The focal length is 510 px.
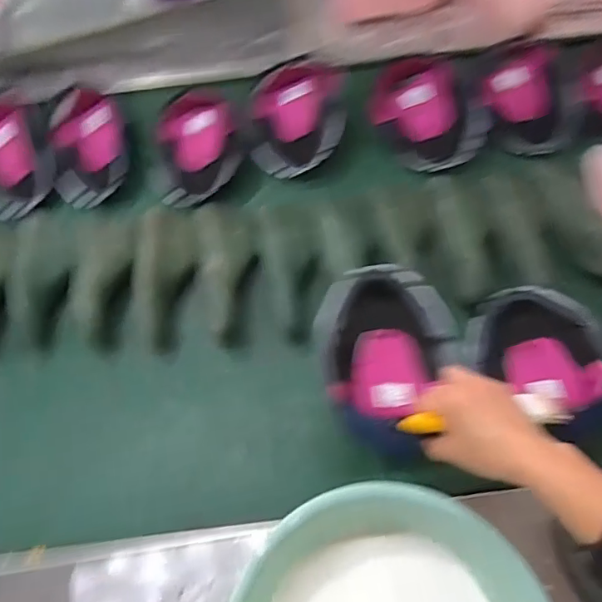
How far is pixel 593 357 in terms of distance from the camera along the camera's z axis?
0.638 metres

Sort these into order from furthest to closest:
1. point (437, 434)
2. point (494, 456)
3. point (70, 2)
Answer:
point (70, 2) → point (437, 434) → point (494, 456)

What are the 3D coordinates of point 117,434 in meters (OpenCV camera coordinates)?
(-0.248, 0.181, 0.693)

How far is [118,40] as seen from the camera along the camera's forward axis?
39.05 inches

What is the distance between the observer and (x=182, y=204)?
0.843 metres

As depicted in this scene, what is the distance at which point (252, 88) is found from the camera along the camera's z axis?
89.2 centimetres

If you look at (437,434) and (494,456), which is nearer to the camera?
(494,456)

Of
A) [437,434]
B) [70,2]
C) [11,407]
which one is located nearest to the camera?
[437,434]

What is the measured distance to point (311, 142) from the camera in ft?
2.895

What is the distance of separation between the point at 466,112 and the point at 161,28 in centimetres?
60.4

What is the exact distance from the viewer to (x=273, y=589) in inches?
21.84

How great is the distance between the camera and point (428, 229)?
762mm

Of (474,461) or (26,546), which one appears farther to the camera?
(26,546)

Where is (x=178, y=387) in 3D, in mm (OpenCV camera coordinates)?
(-173, 121, 721)

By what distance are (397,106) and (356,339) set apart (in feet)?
1.580

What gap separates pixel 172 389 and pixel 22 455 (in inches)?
8.48

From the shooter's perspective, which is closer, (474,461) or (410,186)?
(474,461)

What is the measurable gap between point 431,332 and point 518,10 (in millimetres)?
653

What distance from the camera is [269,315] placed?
0.744 m

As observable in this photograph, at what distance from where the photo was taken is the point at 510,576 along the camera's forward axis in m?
0.485

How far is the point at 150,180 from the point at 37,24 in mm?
515

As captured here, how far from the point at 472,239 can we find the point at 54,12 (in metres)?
0.980

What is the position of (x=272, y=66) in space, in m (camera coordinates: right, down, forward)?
(-0.049, -0.401, 0.877)
